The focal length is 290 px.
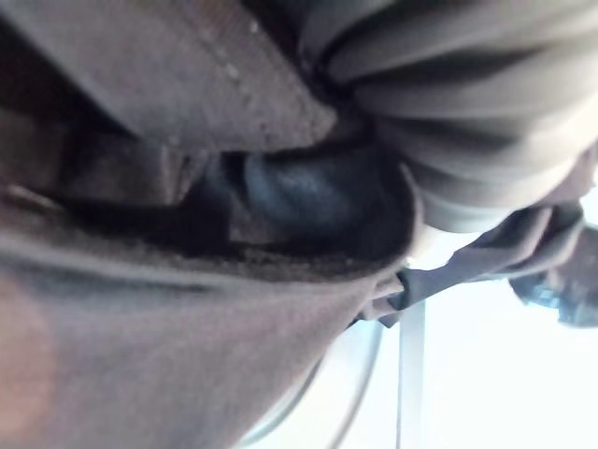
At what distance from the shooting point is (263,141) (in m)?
0.08

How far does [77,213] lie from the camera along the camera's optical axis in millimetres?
69

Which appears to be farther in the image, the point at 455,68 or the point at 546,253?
the point at 546,253

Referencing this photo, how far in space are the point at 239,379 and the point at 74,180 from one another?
6.9 cm

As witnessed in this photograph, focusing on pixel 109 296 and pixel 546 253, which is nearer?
pixel 109 296

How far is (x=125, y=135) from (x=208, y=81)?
0.089 feet

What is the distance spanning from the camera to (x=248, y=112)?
2.95 inches

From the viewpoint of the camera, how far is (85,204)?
0.07 meters

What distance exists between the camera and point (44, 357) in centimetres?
6.1

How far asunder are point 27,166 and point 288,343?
0.08m

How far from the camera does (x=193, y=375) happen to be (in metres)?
0.08

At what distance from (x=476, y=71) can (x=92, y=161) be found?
0.09 meters

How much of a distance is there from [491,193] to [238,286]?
0.216 feet

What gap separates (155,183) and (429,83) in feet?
0.24

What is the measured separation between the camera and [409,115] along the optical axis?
7.5cm

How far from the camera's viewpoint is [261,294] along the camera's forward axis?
3.13 inches

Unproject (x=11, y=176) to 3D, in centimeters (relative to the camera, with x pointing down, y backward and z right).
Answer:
(-1.5, -6.6, -6.7)

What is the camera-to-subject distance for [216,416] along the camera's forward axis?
0.08 meters

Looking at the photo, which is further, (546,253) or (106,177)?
(546,253)

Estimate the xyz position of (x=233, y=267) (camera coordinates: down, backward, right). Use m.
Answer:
(0.006, -0.075, -0.018)

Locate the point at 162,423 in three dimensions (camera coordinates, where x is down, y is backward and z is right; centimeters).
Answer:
(4.7, -7.6, -3.7)
